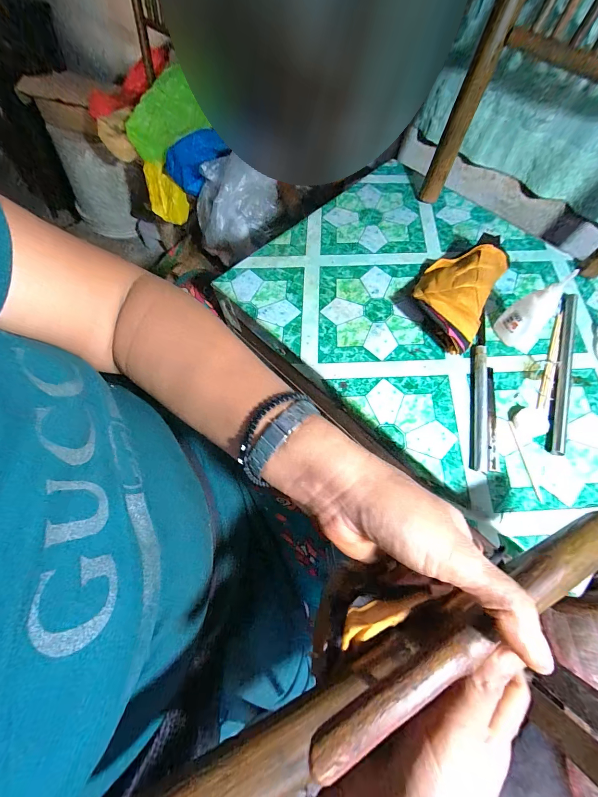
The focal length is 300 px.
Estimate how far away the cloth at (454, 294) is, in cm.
38.9
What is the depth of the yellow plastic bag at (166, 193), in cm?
75.2
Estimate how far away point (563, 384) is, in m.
0.360
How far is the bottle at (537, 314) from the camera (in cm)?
34.7
